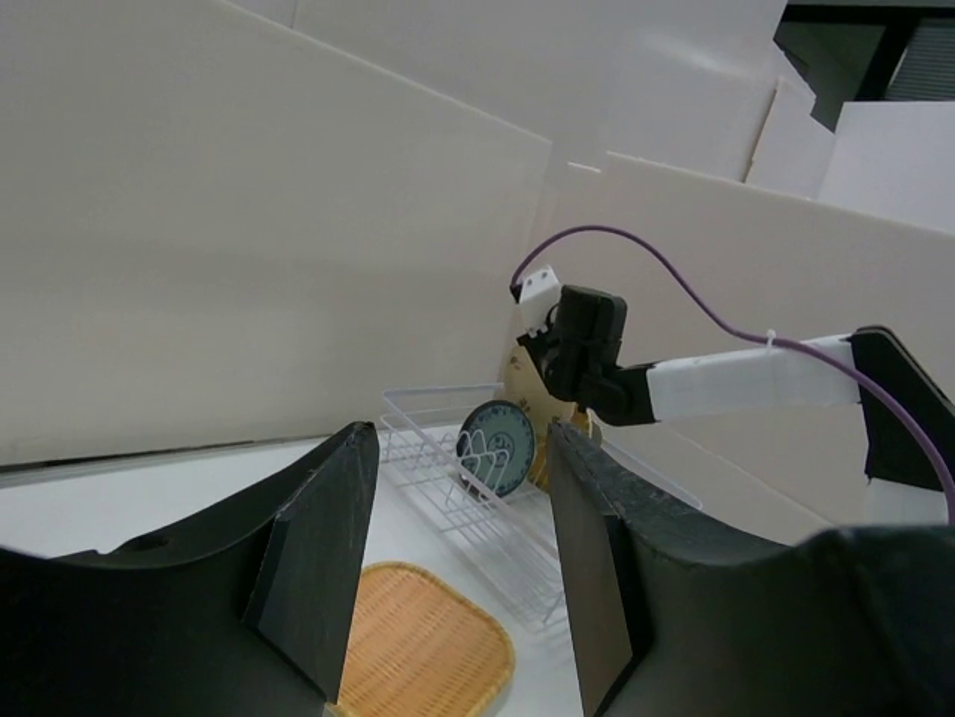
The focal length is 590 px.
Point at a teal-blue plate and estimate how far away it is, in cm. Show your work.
Pixel: (496, 445)
Edges: (478, 481), (519, 404)
Span in pixels = sqrt((519 - 478)^2 + (481 - 404)^2) = 87 px
Real span ≈ 13.2 cm
Depth = focal length * real span / span in pixels = 590 * 13.2 / 87 = 89.5 cm
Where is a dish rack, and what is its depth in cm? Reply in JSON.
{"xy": [448, 501], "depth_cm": 85.9}
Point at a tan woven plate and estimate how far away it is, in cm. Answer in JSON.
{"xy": [418, 650], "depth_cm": 57.6}
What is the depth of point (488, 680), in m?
0.56
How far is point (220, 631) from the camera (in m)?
0.06
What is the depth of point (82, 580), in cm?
4.4
